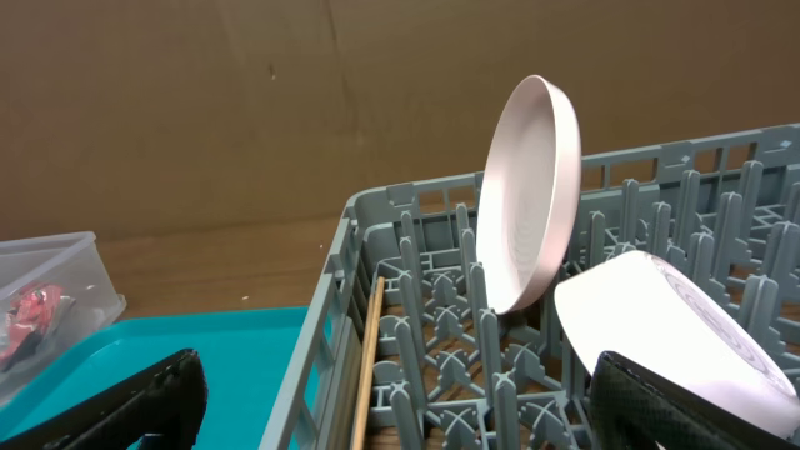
Q: Which way to the wooden chopstick from the tool tip, left or right?
A: left
Q: How far in front of the end effector tip, along its axis, is the wooden chopstick? Roughly is fine.
A: 23 cm
